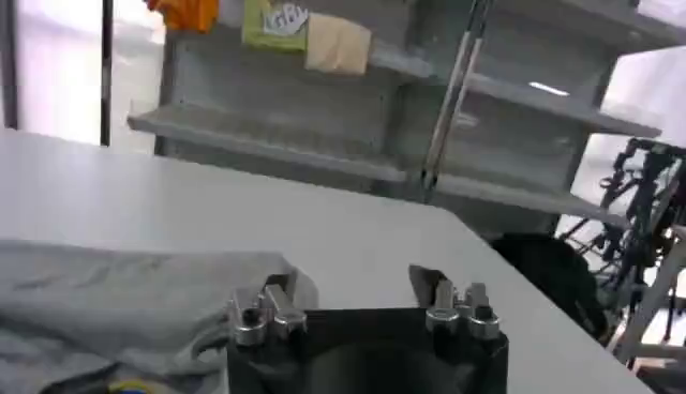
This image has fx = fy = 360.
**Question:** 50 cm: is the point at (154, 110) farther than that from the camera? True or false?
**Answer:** True

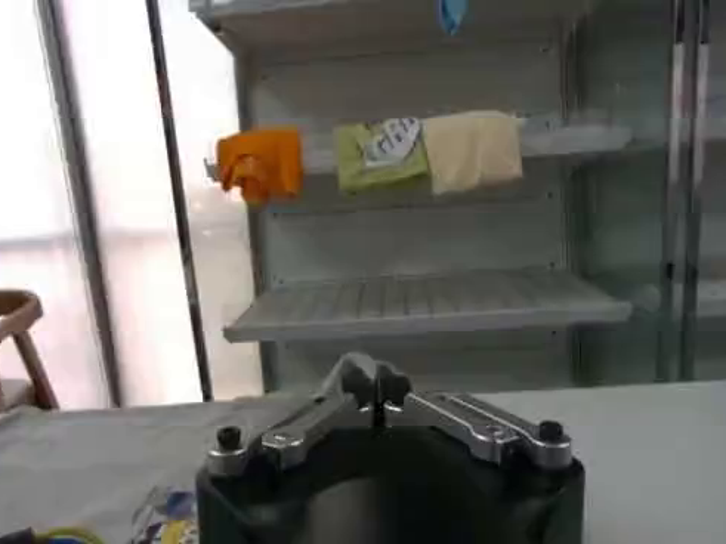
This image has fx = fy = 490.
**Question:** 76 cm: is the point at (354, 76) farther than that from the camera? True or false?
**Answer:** True

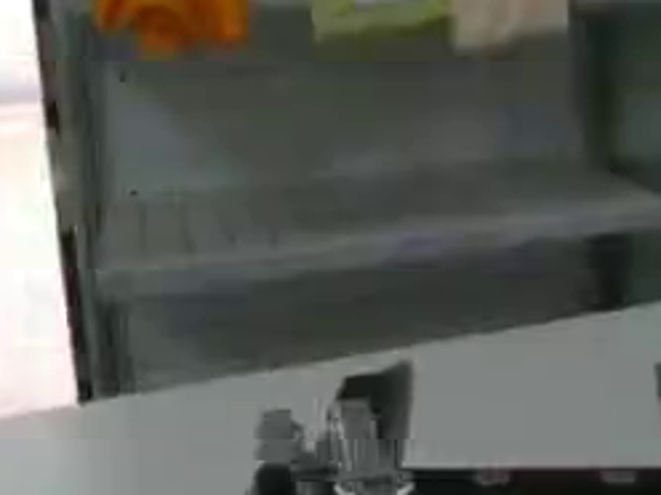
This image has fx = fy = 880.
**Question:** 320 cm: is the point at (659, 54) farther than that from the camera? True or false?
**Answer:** False

